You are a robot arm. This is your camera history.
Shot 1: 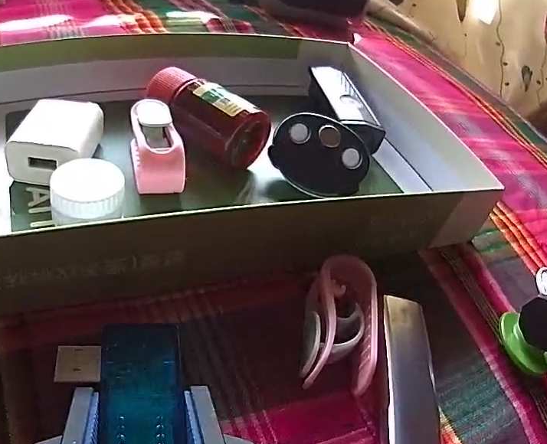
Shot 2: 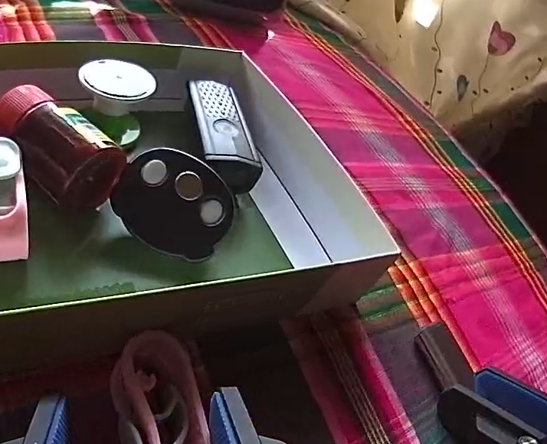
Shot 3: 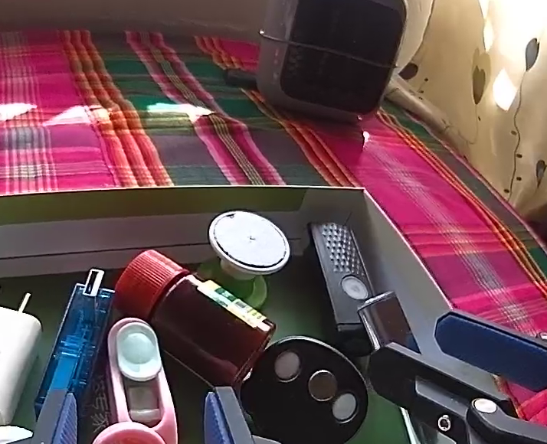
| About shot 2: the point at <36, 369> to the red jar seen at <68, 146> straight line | 7.9 centimetres |
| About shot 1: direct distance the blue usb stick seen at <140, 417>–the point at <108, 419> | 0.8 centimetres |
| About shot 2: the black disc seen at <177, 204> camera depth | 17.3 centimetres |
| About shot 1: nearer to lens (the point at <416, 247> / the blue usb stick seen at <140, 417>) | the blue usb stick seen at <140, 417> |
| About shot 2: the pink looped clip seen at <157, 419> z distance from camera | 11.9 centimetres |
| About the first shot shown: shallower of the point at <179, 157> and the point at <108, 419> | the point at <108, 419> |
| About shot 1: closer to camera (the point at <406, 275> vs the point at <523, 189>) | the point at <406, 275> |
